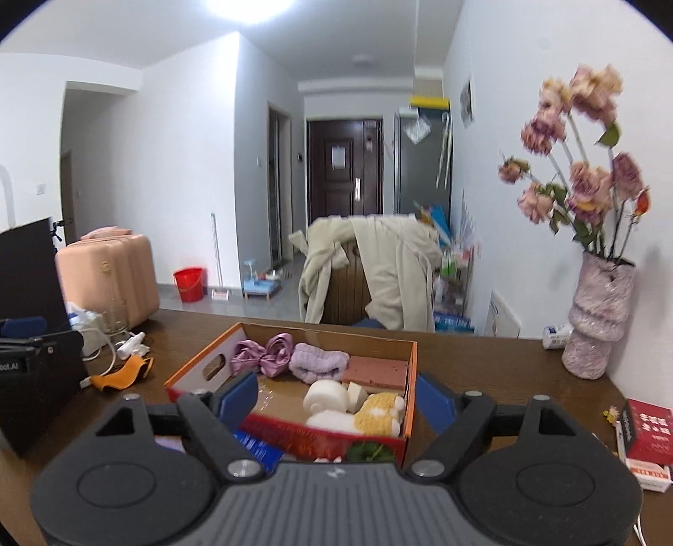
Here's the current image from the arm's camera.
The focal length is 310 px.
Operator: Measure the surface at x=162, y=215 to the surface at x=167, y=148, straight line. Reply in plain English.
Robot: distance from the surface at x=162, y=215 to the surface at x=167, y=148 is roughly 0.70 m
Operator: Measure the surface at x=80, y=248 to the surface at x=364, y=135, straight line. Reply in plain English.
Robot: distance from the surface at x=80, y=248 to the surface at x=364, y=135 is roughly 4.36 m
Operator: Measure the surface at x=376, y=90 to the surface at x=106, y=321, straight line. Reply in plain English.
Robot: distance from the surface at x=376, y=90 to the surface at x=106, y=321 is roughly 4.55 m
Operator: Distance from camera to the surface at x=167, y=148: does it exceed 1 m?
Robot: Yep
